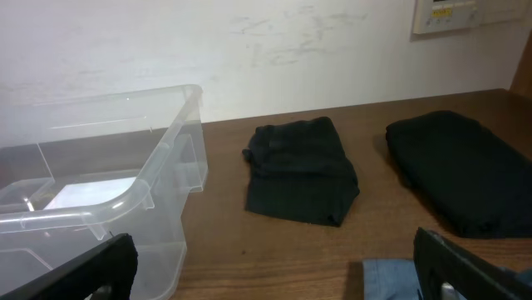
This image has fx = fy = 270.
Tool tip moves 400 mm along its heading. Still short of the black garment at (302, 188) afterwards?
No.
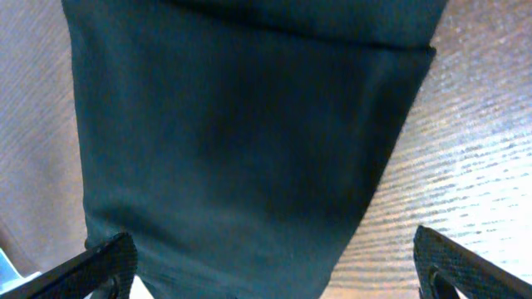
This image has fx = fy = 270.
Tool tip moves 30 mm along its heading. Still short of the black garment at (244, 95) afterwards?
Yes.
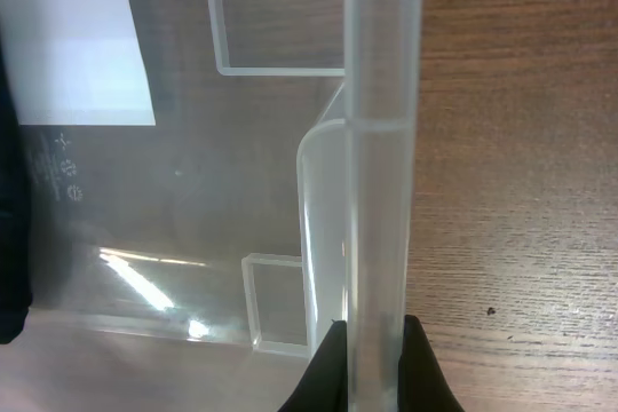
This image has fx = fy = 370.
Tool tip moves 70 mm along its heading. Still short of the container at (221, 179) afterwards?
Yes.
